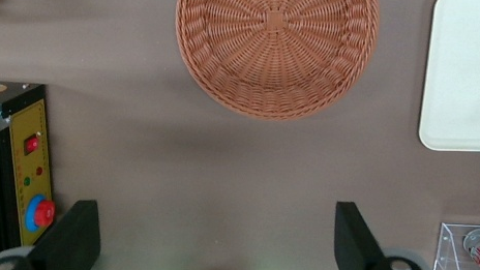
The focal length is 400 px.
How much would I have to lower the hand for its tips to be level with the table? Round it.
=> 0.50 meters.
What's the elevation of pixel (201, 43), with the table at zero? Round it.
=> 0.03 meters.
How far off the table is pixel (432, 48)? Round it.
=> 0.00 meters.
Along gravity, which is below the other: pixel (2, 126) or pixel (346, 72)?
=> Pixel (346, 72).
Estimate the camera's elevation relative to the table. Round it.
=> 0.64 meters.
